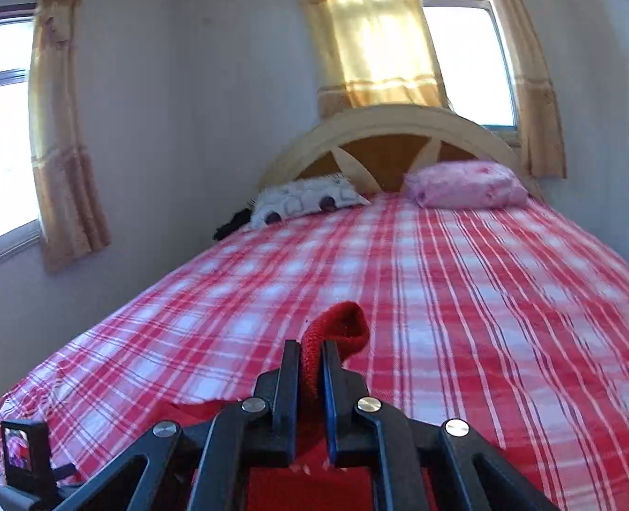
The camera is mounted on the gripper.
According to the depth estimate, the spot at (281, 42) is 1.55 metres from the camera.
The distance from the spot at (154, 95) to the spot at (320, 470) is 2.23 metres.
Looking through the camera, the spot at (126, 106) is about 1.39 metres away.
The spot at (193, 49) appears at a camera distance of 1.69 metres.
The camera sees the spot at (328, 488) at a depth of 0.22 metres.
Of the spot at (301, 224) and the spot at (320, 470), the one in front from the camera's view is the spot at (320, 470).
